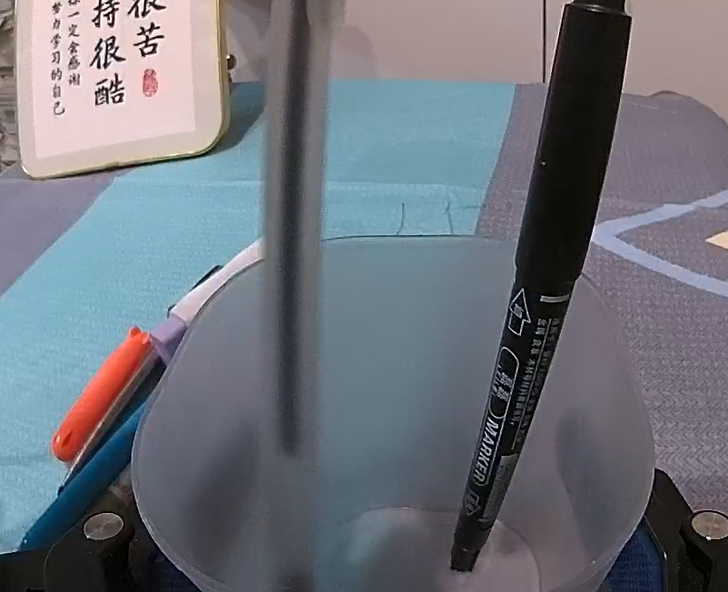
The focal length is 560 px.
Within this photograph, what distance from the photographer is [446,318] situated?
0.417 ft

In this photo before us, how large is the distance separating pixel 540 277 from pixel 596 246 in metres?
0.181

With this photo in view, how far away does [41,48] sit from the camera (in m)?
0.360

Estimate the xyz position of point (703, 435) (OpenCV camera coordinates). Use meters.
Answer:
(0.111, 0.048, 0.157)

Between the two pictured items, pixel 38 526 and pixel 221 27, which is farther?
pixel 221 27

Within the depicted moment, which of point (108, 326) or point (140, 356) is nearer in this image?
point (140, 356)

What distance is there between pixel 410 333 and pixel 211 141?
28.3 cm

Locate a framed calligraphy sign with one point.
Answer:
(116, 29)

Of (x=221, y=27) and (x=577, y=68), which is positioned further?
(x=221, y=27)

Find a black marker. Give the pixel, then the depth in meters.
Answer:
(552,265), 0.076 meters

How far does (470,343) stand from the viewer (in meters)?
0.129

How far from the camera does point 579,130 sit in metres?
0.065

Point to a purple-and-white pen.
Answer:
(181,316)

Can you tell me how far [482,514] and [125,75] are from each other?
376 mm

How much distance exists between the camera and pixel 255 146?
0.372 metres

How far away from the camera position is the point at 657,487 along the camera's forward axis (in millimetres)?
84

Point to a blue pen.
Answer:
[89,501]

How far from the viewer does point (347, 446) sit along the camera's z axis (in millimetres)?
146

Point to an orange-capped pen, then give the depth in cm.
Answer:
[98, 401], 18.6 cm

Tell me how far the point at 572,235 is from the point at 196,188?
29.8cm

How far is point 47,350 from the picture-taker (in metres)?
0.234

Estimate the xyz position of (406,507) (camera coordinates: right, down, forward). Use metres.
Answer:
(0.012, 0.062, 0.157)
